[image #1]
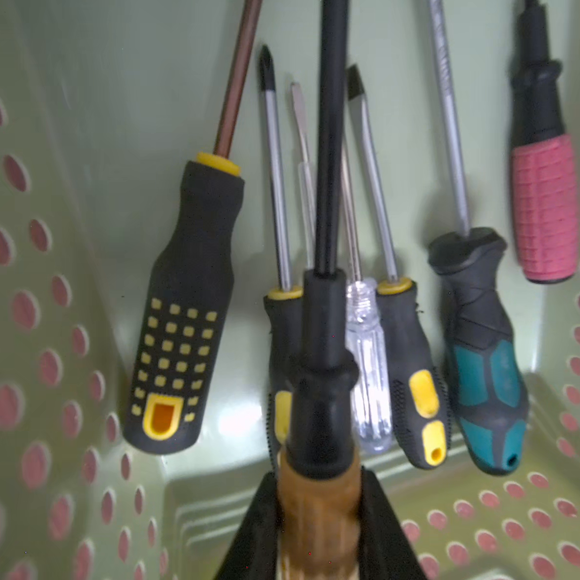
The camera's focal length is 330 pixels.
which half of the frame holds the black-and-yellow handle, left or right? right
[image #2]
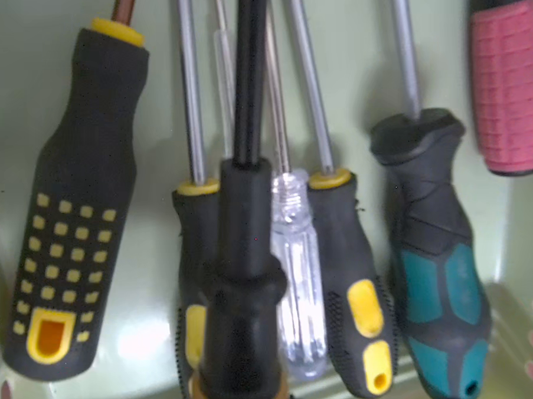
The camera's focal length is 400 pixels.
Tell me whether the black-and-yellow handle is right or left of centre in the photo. right
